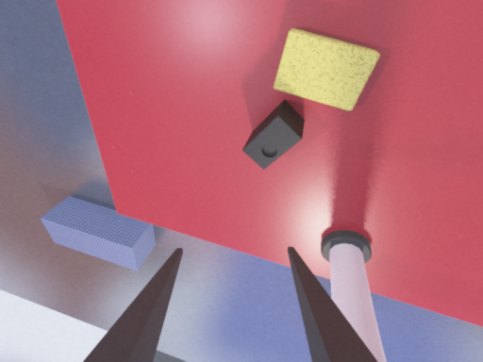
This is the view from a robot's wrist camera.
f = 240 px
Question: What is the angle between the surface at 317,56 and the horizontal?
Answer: 0 deg

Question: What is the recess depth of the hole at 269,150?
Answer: 0.5 cm

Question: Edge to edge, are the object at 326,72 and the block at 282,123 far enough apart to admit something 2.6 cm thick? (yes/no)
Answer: no

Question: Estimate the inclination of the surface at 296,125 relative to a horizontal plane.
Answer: 89 deg

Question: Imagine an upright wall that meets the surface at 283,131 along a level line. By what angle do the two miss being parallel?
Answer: 90 deg

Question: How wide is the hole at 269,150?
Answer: 2.1 cm

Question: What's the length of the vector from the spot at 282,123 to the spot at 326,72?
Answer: 7.6 cm

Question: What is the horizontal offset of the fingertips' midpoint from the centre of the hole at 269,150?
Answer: 1.8 cm

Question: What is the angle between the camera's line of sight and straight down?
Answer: 39 deg

